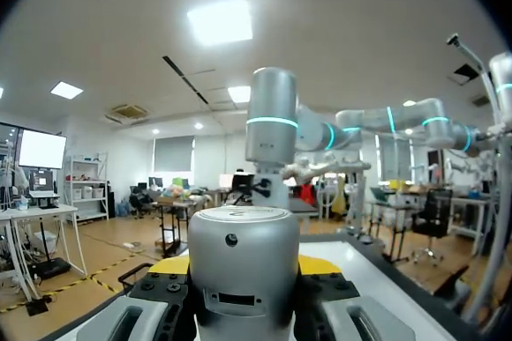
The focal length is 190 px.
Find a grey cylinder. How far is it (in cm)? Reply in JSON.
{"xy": [272, 125], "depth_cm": 31.4}
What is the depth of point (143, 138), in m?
5.291
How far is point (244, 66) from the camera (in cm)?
236.6
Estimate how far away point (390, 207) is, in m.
1.681
